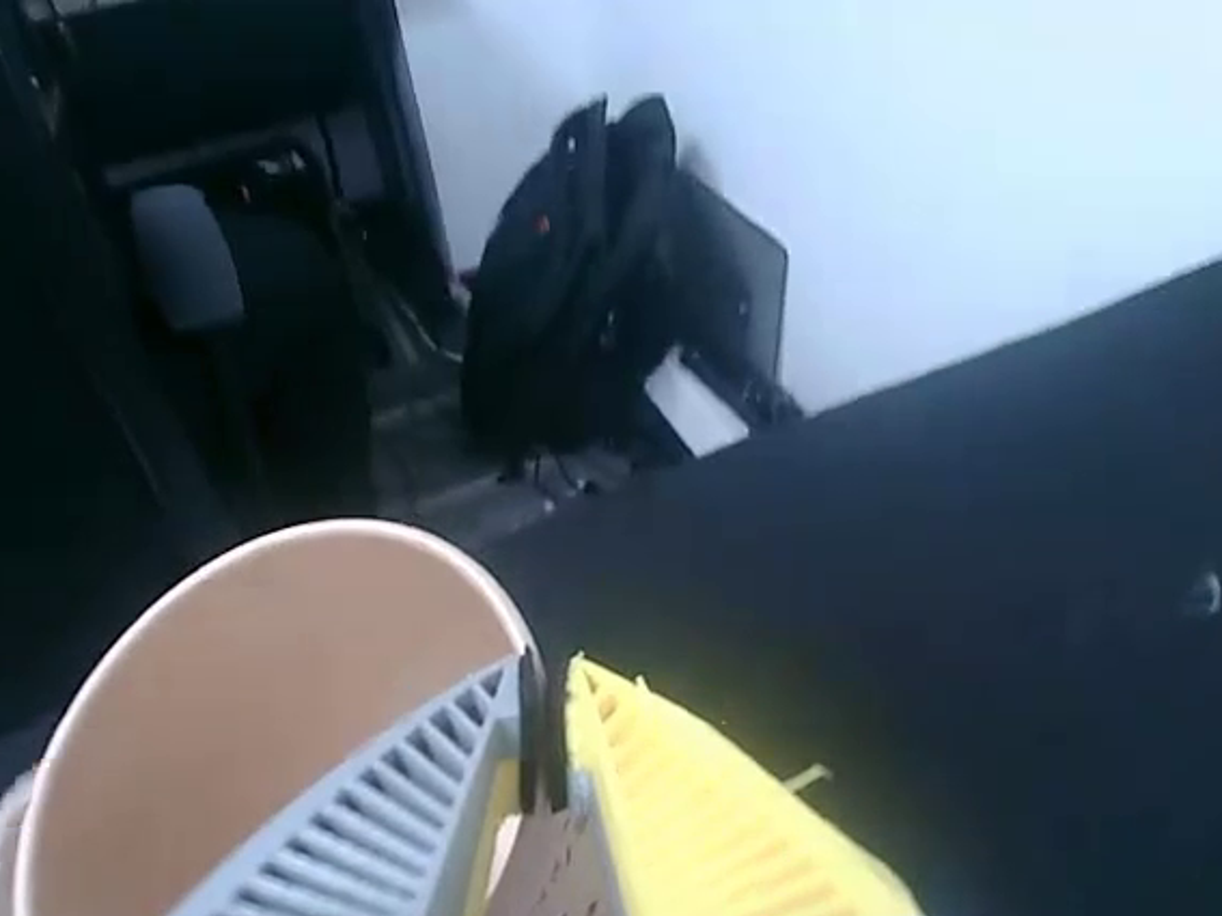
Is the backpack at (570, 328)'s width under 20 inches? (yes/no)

yes

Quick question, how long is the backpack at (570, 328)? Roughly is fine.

52 centimeters

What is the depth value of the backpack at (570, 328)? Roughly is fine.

152 centimeters

